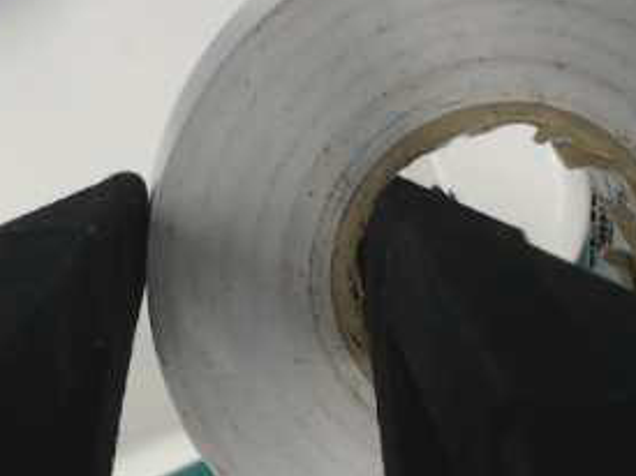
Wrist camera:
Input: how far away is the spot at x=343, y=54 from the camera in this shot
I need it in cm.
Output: ~14.5 centimeters
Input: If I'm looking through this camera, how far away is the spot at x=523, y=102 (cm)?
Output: ~15.0 centimeters
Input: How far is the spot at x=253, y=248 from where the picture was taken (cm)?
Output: ~14.9 centimeters
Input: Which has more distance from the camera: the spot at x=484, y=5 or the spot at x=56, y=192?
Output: the spot at x=56, y=192
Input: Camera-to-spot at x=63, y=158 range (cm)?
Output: ~36.9 centimeters
